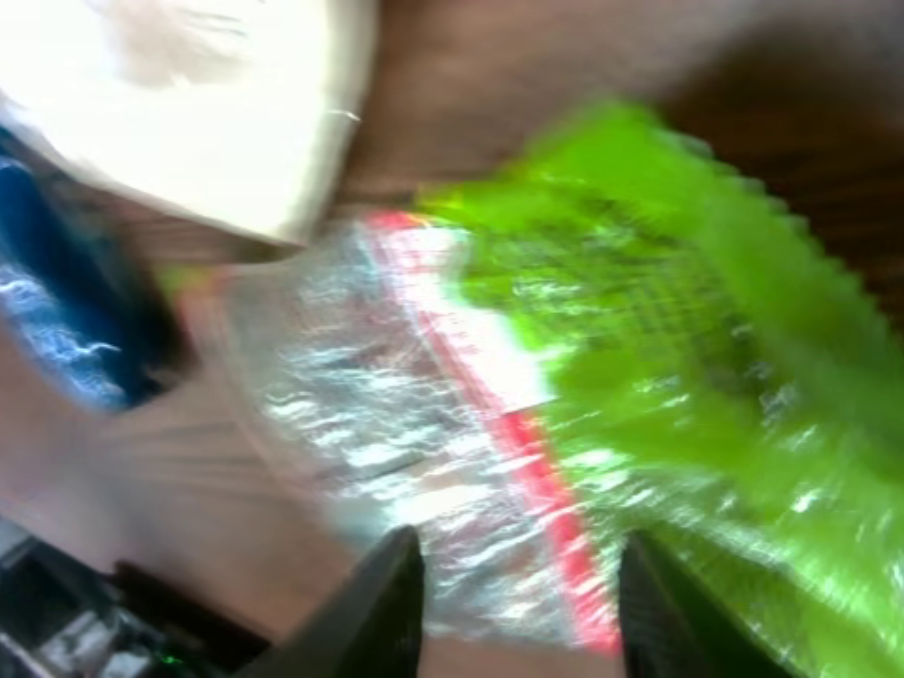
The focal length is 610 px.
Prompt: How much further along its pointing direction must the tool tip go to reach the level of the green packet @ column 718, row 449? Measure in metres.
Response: 0.013 metres

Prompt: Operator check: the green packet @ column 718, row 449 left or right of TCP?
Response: right

